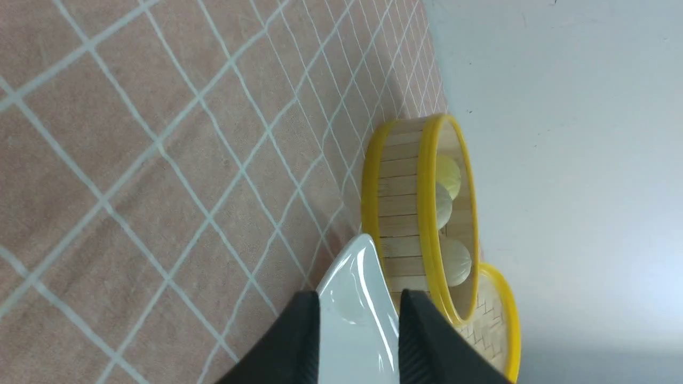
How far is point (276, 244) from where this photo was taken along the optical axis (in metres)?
0.299

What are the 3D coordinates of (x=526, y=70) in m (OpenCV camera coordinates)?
(0.291, -0.204, 0.771)

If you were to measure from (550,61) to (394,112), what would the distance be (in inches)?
14.51

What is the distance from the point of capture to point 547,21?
721 mm

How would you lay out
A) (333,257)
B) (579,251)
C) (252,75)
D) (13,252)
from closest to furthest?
1. (13,252)
2. (252,75)
3. (333,257)
4. (579,251)

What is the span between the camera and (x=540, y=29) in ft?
2.397

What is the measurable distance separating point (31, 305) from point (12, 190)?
0.039 metres

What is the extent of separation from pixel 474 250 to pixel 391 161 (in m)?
0.193

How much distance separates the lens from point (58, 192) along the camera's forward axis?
0.175 metres

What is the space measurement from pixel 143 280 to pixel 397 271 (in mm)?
264

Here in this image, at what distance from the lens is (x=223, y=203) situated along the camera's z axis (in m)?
0.257

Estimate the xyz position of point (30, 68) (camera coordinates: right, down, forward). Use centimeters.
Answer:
(-11.0, -4.6, 16.9)

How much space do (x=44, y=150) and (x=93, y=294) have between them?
56 mm

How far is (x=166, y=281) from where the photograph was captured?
0.217m

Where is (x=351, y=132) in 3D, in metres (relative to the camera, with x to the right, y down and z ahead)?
(0.006, -0.057, 0.417)

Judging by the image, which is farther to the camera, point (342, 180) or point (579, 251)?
point (579, 251)

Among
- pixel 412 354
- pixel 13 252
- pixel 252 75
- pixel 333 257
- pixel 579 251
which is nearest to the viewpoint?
pixel 412 354

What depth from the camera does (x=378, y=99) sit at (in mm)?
484

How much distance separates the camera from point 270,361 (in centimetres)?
8.2

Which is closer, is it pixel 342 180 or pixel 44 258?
pixel 44 258

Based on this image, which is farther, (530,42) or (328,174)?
(530,42)

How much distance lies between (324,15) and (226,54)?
14.4 centimetres

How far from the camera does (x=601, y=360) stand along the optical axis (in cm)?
107.5
